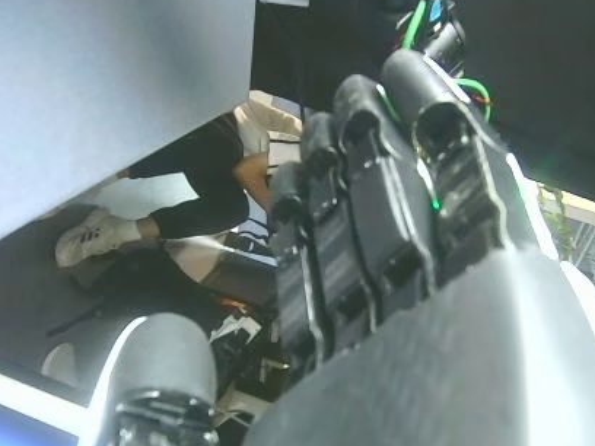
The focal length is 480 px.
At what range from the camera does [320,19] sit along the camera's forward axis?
86.7 cm

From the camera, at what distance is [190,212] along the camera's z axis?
1.208m

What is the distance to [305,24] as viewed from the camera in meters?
0.885

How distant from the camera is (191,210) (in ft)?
3.965
